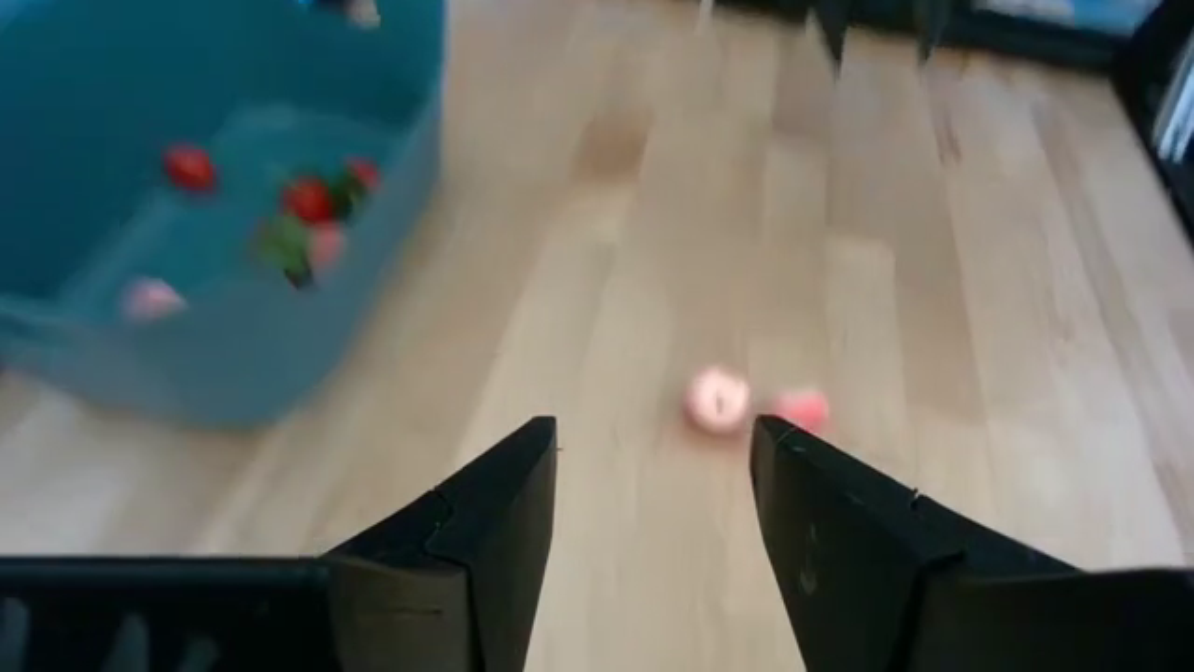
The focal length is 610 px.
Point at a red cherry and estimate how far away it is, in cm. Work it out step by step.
Pixel: (189, 161)
Opposite edges: (165, 168), (213, 168)
Span in the image = 213 − 165 = 48 px
True span ≈ 2.8 cm
Distance from the camera = focal length × true span ÷ span in the image = 610 × 2.8 ÷ 48 = 35.6 cm
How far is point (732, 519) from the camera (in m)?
0.299
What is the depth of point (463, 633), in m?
0.060
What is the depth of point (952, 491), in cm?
32.0
